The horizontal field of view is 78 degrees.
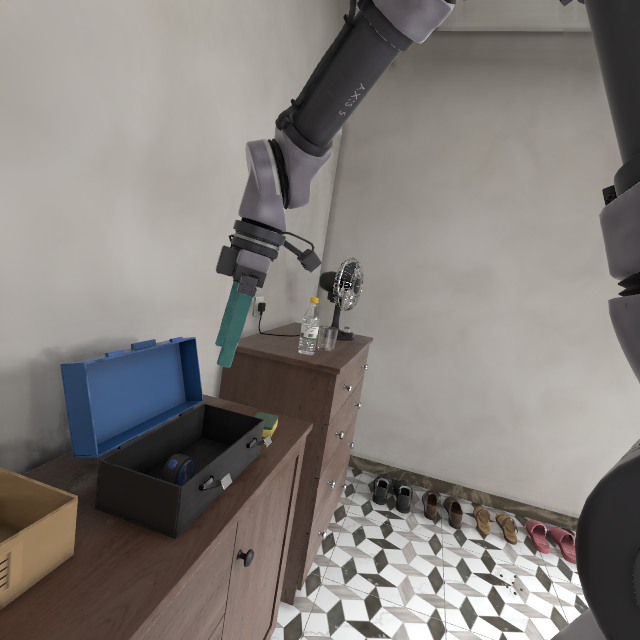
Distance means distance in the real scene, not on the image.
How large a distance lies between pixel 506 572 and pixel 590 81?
8.279ft

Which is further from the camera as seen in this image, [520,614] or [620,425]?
[620,425]

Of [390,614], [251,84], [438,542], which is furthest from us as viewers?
[438,542]

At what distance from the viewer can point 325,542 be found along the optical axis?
6.203 feet

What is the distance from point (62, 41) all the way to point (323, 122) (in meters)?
0.607

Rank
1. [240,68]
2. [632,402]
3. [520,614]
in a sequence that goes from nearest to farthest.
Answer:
[240,68], [520,614], [632,402]

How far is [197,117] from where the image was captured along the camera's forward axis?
1105mm

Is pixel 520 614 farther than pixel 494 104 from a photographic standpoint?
No

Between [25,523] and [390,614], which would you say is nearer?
[25,523]

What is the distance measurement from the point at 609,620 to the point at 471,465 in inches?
99.28

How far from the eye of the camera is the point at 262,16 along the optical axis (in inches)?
52.42

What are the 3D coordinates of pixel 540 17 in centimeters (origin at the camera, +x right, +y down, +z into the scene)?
(112.7, -154.7, 203.2)

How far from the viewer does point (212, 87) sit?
1.144m

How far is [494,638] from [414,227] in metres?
1.987

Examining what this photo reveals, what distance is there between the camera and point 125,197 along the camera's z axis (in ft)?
2.993

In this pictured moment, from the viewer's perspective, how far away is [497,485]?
241.3cm

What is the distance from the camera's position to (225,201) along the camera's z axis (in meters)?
1.326

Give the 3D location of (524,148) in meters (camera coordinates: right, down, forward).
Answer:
(1.137, -0.953, 2.209)

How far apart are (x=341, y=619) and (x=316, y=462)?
61.9 cm

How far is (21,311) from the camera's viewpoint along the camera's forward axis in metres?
0.728

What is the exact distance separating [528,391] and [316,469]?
4.974 feet

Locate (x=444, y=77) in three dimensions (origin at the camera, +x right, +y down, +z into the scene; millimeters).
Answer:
(716, -1395, 2285)

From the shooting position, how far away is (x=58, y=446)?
86.3cm
